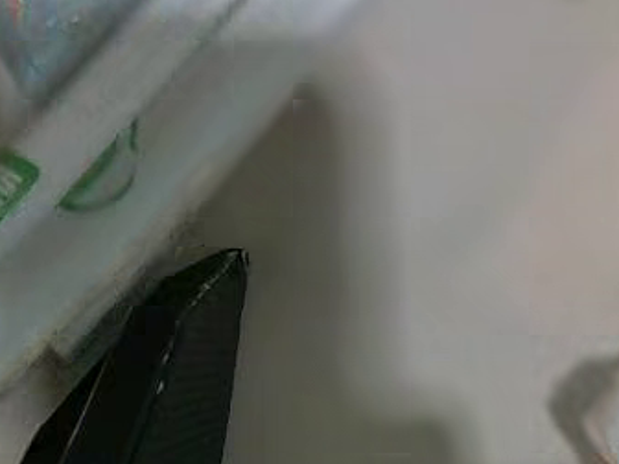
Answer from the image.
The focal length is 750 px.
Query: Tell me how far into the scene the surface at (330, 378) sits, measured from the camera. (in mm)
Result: 110
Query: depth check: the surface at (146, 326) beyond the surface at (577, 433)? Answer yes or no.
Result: no
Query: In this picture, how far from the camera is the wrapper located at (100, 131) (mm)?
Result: 100
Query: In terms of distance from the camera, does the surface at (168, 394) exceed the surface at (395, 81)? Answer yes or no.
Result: no
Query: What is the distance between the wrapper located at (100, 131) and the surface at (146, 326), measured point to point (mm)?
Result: 29
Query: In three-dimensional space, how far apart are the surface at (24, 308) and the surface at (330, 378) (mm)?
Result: 42
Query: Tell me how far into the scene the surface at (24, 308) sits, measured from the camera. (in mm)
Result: 95
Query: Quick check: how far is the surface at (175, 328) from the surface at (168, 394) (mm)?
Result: 7
